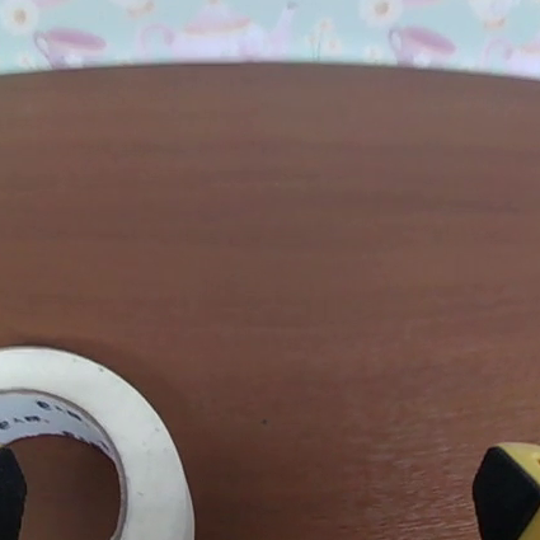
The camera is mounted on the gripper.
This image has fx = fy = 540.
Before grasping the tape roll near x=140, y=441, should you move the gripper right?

Nope

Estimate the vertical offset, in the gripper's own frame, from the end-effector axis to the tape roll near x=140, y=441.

2.1 inches down

